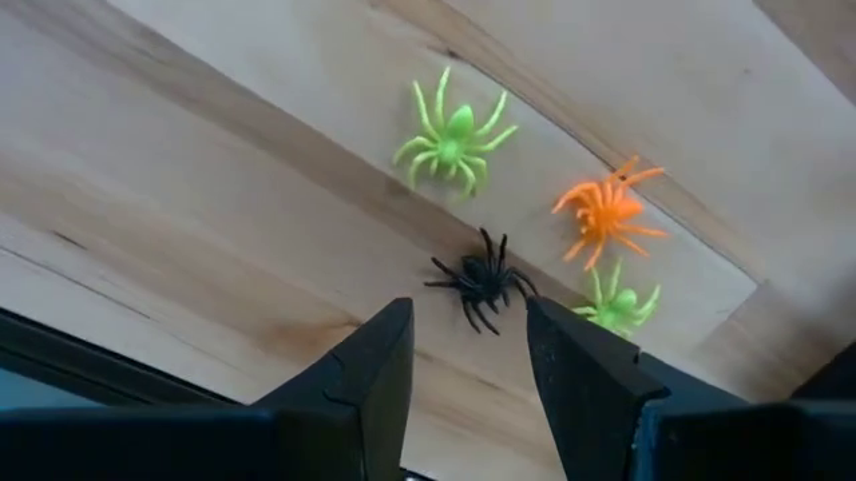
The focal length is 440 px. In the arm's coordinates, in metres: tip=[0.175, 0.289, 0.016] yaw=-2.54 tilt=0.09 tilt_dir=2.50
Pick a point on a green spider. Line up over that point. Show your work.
Green spider: at (450, 144)
Going straight down, the gripper lands at: (466, 264)
Error right in the picture ≈ -0.005 m
Error up in the picture ≈ 0.036 m
Picture right, in the arm's axes = (cos(yaw), sin(yaw)) = (cos(-2.54), sin(-2.54)) = (-0.824, -0.566)
Picture up, in the arm's axes = (-sin(yaw), cos(yaw)) = (0.566, -0.824)
Move = error right × picture right + error up × picture up = -0.005 × (-0.824, -0.566) + 0.036 × (0.566, -0.824) = (0.024, -0.027) m
Goal = tip + move = (0.175, 0.289) + (0.024, -0.027) = (0.199, 0.262) m
Length of the move = √(0.024² + (-0.027)²) = 0.036 m
Already lined up (within 0.02 m)? 0.036 ≥ 0.02, so no
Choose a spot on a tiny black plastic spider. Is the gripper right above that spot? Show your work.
Tiny black plastic spider: at (483, 282)
Going straight down, the gripper lands at: (466, 264)
Error right in the picture ≈ 0.005 m
Error up in the picture ≈ -0.006 m
Picture right, in the arm's axes = (cos(yaw), sin(yaw)) = (cos(-2.54), sin(-2.54)) = (-0.824, -0.566)
Picture up, in the arm's axes = (-sin(yaw), cos(yaw)) = (0.566, -0.824)
Move = error right × picture right + error up × picture up = 0.005 × (-0.824, -0.566) + (-0.006) × (0.566, -0.824) = (-0.008, 0.002) m
Goal = tip + move = (0.175, 0.289) + (-0.008, 0.002) = (0.167, 0.291) m
Length of the move = √((-0.008)² + 0.002²) = 0.008 m
Lined up (within 0.02 m)? 0.008 < 0.02, so yes
